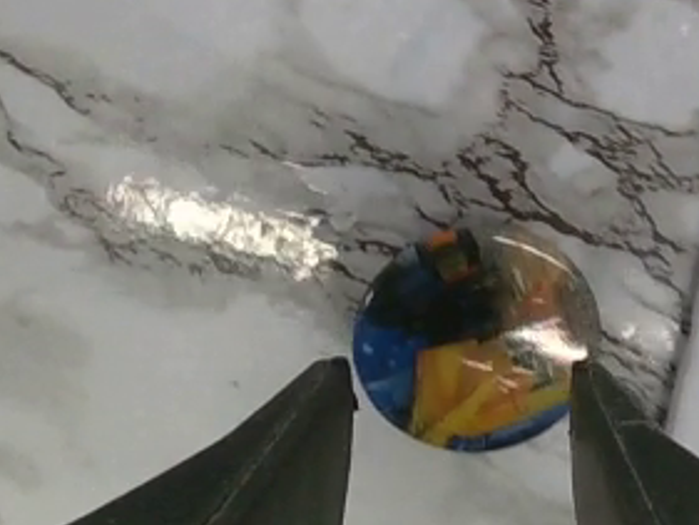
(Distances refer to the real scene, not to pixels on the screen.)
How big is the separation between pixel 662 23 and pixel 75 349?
0.392ft

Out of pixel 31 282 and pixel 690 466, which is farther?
pixel 31 282

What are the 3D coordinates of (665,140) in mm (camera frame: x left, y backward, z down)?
(-53, -158, -21)

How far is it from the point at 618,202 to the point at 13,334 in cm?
11.2

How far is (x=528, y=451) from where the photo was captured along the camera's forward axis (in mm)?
182

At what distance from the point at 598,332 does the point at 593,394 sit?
0.161ft

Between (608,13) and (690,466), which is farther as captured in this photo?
(608,13)

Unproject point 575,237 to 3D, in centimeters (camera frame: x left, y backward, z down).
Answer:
(-3.9, -16.6, -0.4)

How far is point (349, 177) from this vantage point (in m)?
0.17

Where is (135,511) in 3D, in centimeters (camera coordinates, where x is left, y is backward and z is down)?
(1.9, -9.3, 2.3)

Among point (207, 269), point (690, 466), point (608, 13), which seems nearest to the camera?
point (690, 466)

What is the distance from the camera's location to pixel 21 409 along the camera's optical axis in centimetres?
19.4

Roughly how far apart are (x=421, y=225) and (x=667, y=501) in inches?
3.51

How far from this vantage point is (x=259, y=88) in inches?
6.53

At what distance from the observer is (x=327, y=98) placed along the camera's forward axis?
0.17 meters

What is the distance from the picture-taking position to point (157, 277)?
180mm

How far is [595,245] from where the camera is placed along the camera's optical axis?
0.545 ft

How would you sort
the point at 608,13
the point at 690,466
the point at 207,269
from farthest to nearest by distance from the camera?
the point at 207,269 > the point at 608,13 > the point at 690,466

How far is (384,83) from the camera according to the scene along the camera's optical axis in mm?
162

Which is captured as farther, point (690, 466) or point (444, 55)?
point (444, 55)

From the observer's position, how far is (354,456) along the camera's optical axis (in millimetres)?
187

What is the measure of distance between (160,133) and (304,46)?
1.15 inches
